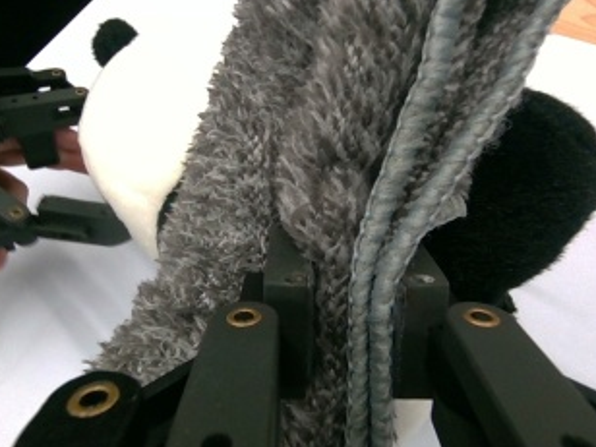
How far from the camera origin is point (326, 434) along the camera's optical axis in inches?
3.36

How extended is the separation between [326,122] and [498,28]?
3.5 cm

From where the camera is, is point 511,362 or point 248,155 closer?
point 511,362

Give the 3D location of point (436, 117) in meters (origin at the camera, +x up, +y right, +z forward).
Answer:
(0.019, 0.025, 0.076)

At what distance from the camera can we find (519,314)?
0.710 feet

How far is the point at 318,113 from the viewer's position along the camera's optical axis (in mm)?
85

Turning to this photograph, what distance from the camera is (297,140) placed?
89 mm

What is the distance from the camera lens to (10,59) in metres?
0.452

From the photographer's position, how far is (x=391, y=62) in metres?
0.077

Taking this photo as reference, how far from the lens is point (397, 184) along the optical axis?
78 millimetres

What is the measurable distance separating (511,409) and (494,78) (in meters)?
0.055

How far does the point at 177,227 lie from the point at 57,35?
0.468 metres

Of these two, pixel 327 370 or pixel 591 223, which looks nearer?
pixel 327 370

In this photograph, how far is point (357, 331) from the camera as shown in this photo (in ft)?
0.263

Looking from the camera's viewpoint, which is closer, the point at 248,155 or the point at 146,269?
the point at 248,155

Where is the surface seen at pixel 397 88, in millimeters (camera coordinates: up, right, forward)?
(25, 19, 78)

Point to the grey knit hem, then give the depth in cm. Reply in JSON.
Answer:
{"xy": [378, 235], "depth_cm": 8.0}

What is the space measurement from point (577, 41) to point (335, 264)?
0.286 metres
